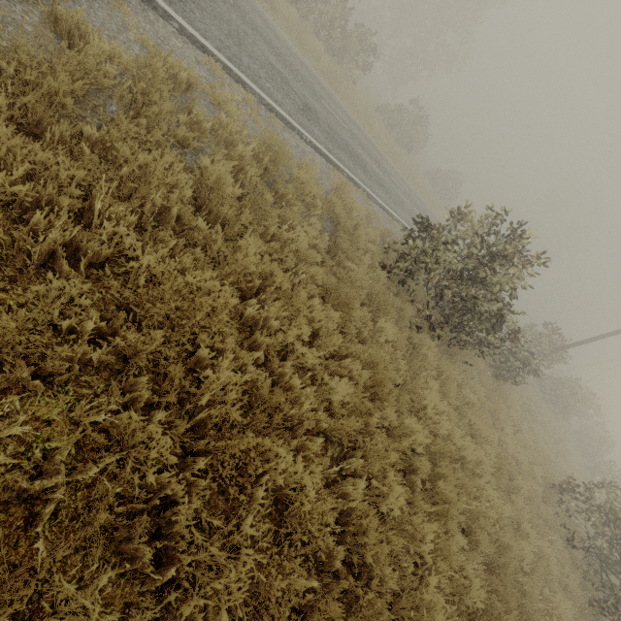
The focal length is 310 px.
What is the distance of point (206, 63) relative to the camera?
6.16 m

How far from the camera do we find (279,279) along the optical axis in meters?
4.17

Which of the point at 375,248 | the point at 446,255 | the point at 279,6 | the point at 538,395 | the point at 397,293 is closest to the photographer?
the point at 446,255

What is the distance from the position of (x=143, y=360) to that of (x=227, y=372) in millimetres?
686

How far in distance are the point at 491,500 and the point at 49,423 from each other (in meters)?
7.72

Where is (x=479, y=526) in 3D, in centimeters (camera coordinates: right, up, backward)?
(307, -391, -562)

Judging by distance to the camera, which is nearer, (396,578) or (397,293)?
(396,578)

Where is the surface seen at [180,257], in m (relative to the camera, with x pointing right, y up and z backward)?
(-1.42, 0.58, -3.40)

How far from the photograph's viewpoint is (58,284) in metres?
2.33

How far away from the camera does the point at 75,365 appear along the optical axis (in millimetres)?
2213

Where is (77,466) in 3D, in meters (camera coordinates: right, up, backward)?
(-1.68, -1.12, -2.23)

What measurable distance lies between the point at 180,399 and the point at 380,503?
9.47ft

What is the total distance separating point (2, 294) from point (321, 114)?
1106cm

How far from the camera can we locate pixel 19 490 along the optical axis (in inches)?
72.2

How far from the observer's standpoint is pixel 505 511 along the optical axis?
6746 millimetres

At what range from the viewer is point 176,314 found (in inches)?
114

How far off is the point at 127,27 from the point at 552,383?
30.9m

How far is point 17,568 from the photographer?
183 cm

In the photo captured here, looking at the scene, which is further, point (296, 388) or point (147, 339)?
point (296, 388)

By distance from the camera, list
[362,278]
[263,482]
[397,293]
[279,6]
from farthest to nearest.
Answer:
[279,6]
[397,293]
[362,278]
[263,482]

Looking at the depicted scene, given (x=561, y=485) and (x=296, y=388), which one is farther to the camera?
(x=561, y=485)

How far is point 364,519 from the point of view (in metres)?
3.61

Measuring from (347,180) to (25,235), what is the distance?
904 centimetres
